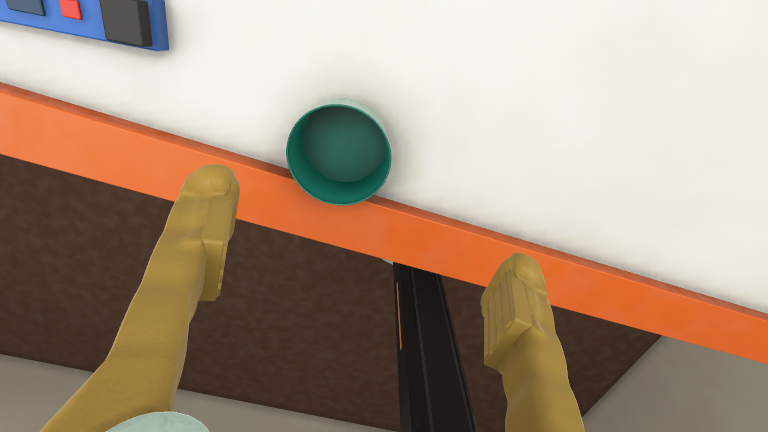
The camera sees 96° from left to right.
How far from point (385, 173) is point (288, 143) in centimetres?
8.5

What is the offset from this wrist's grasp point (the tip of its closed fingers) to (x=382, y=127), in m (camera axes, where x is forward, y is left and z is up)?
(0.148, -0.004, 0.082)

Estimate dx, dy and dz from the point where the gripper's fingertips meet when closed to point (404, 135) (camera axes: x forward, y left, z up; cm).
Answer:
(19.4, -2.4, 8.7)

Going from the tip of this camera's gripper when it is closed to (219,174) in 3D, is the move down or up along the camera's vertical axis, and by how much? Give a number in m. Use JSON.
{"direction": "up", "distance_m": 0.023}

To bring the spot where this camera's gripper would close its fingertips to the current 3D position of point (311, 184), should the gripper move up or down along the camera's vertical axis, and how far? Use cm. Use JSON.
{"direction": "up", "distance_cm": 3.9}

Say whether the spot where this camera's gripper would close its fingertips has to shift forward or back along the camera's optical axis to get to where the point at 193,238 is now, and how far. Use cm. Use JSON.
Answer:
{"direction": "back", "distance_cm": 4.7}

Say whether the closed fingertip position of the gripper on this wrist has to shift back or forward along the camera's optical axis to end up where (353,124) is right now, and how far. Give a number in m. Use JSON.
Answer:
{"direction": "forward", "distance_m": 0.187}

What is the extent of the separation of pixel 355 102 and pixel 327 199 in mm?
89

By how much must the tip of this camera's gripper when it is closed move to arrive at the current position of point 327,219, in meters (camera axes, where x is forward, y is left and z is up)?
(0.211, 0.052, 0.007)

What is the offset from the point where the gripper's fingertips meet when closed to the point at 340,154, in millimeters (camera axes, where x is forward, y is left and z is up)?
(200, 37, 70)

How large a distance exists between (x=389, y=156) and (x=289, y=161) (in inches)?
3.34

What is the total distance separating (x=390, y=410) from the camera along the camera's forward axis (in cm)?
181.0

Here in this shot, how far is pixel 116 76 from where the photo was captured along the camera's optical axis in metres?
0.304

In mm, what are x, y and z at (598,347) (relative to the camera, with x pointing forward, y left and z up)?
(1598, -987, -605)

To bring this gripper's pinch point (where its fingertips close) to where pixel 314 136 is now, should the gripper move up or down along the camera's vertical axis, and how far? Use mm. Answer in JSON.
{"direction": "up", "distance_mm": 85}

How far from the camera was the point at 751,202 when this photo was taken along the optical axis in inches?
14.32

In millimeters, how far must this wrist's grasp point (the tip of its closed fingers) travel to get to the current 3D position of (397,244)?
227

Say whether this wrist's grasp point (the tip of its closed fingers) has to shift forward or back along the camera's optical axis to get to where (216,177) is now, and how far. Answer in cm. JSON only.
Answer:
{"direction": "back", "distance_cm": 2.5}

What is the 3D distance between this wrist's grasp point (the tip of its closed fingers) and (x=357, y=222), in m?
0.214

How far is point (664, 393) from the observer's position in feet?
4.868
